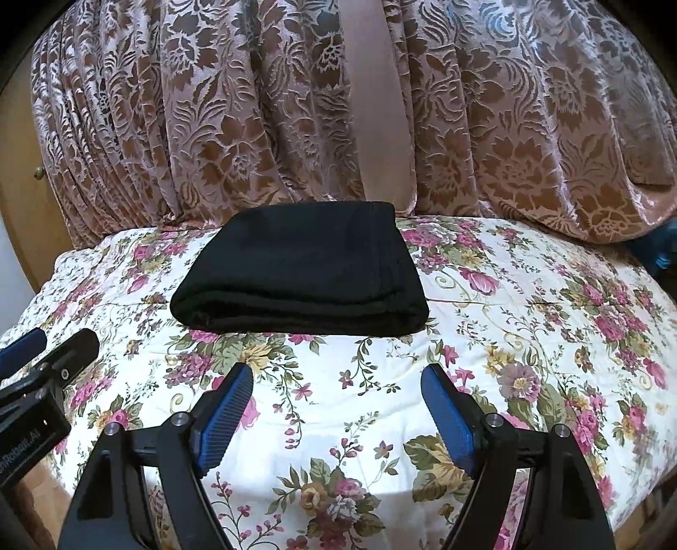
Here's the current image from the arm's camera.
The point at column 149, row 327 — depth? Answer in a sentence. The camera is separated from the point at column 149, row 327 by 30.1 centimeters.
The point at column 180, row 211 — depth? Answer in a sentence. Seen from the camera, the point at column 180, row 211 lies at a depth of 56.1 centimeters.
Identify the one closer to the camera: the point at column 158, row 196 or the point at column 170, row 272. Answer in a sentence. The point at column 158, row 196 and the point at column 170, row 272 differ in depth, and the closer of them is the point at column 170, row 272.
Estimate how far from the lens the point at column 486, row 97 is. Answer in a sentence. The estimated depth of the point at column 486, row 97 from the camera is 34.1 centimeters.
Which one is less deep in the scene, the point at column 491, row 141 or the point at column 424, row 315? Answer in a sentence. Between the point at column 491, row 141 and the point at column 424, row 315, the one closer to the camera is the point at column 424, row 315.
